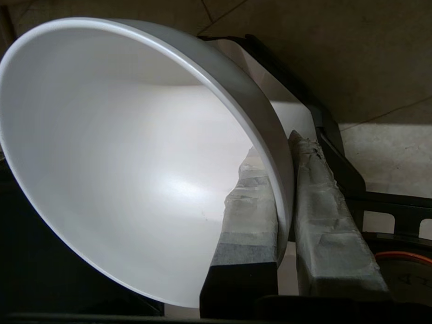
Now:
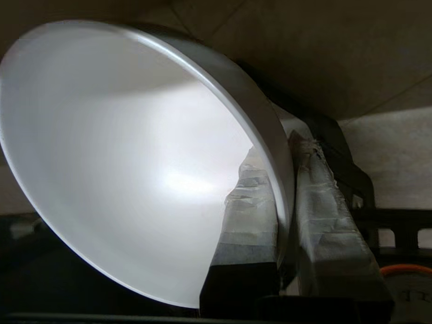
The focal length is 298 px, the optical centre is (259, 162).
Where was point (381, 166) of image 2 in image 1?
[372, 178]
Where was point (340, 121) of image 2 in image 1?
[341, 125]
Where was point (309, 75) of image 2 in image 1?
[318, 72]
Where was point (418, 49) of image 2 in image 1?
[431, 66]
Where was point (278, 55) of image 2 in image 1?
[290, 46]
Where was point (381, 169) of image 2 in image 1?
[372, 181]
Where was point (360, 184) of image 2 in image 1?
[352, 184]
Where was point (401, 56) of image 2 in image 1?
[413, 70]
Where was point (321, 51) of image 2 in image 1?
[334, 50]
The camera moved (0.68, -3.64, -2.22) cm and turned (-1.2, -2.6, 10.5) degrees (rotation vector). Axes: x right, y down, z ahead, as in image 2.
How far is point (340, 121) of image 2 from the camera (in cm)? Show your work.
In image 1: (341, 125)
Lens distortion: small
Without the rotation = (341, 125) rotated by (1.2, 2.6, -10.5) degrees = (347, 102)
Disparity in y = 102 - 121 = -19 px
Pixels from centre = 102 - 162 = -60 px
Depth = (focal length * move down - pixels from centre * move ahead) / disparity = (298 * (-3.64) - (-60) * (-2.22)) / (-19) = (-1084.72 - 133.2) / (-19) = -1217.92 / (-19) = 64.1 cm
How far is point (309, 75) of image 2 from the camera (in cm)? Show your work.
In image 1: (318, 72)
Lens distortion: small
Without the rotation = (318, 72) rotated by (1.2, 2.6, -10.5) degrees = (314, 54)
Disparity in y = 54 - 75 = -21 px
Pixels from centre = 54 - 162 = -108 px
Depth = (focal length * move down - pixels from centre * move ahead) / disparity = (298 * (-3.64) - (-108) * (-2.22)) / (-21) = (-1084.72 - 239.76) / (-21) = -1324.48 / (-21) = 63.1 cm
